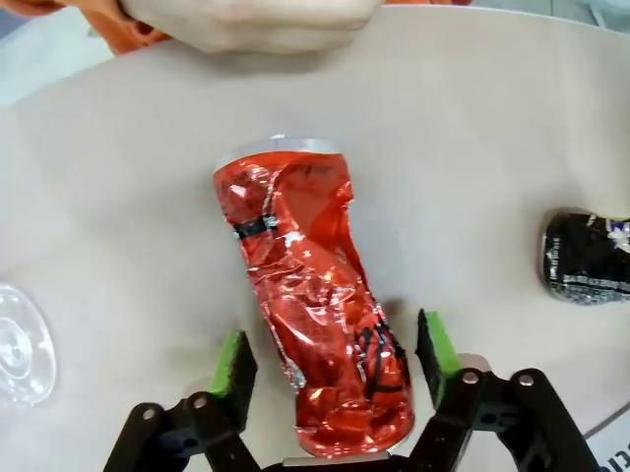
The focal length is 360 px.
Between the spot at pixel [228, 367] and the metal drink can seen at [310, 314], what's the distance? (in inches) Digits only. 1.4
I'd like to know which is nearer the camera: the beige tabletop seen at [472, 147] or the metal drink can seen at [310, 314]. metal drink can
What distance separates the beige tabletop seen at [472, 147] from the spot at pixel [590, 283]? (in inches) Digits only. 3.6
